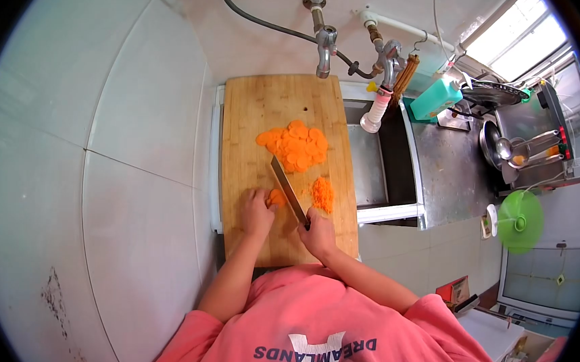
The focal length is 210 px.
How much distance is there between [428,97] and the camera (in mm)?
537

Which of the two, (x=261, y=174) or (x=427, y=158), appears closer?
(x=261, y=174)

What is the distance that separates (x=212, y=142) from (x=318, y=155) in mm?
302

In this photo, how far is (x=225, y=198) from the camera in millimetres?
532

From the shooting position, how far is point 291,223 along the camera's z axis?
53.2 centimetres

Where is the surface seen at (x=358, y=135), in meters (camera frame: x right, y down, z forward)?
(0.296, -0.199, 0.853)

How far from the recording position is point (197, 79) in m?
0.436

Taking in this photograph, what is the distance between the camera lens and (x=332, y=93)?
598mm

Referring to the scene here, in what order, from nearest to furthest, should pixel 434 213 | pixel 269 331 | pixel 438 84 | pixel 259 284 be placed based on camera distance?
pixel 269 331 < pixel 259 284 < pixel 438 84 < pixel 434 213

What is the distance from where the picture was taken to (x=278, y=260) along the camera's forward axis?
0.515 meters

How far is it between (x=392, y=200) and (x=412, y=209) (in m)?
0.169

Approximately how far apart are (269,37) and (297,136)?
10.90 inches

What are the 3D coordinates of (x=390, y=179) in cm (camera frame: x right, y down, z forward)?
(40.5, -0.7, 76.8)

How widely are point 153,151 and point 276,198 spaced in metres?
0.319

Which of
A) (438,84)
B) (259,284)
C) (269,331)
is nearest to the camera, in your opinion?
(269,331)

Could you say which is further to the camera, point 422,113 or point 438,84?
point 422,113

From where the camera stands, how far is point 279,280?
1.319 ft

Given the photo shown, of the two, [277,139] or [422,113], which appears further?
[422,113]

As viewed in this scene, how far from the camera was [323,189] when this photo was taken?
534mm

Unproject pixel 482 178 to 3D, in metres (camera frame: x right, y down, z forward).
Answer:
(0.892, -0.026, 0.651)

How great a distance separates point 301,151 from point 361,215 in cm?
25.1

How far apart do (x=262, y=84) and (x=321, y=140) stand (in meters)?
0.254

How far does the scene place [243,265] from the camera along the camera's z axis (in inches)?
15.15
